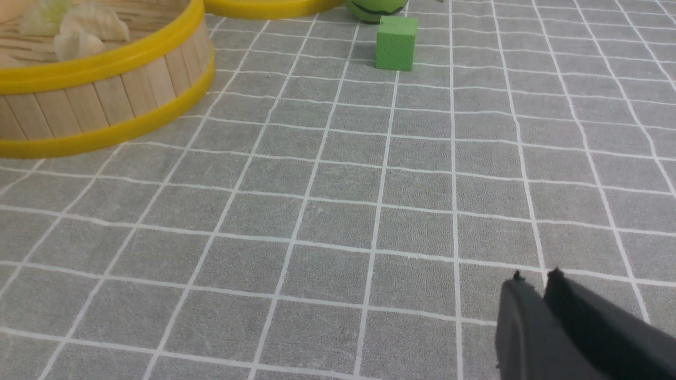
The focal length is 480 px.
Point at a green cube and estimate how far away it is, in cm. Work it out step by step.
Position in the image: (397, 28)
Endpoints: (376, 41), (414, 45)
Apparent span = √((414 - 376)² + (45 - 41)²) = 38 px
Actual span ≈ 3.3 cm
Distance from the camera = focal length × actual span / apparent span = 480 × 3.3 / 38 = 41.7 cm
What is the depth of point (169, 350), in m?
0.23
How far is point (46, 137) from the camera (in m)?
0.34
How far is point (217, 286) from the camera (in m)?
0.26
